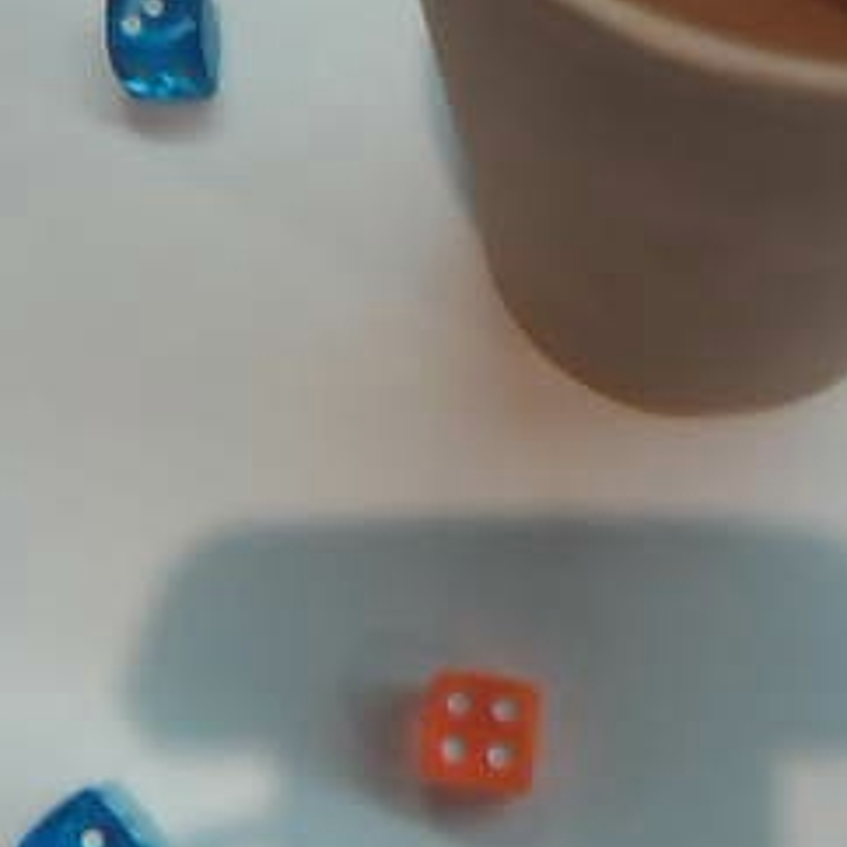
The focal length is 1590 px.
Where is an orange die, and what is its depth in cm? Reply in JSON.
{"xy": [474, 719], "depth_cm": 16.5}
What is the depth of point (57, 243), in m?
0.193
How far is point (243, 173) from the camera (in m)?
0.193
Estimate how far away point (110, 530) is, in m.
0.185
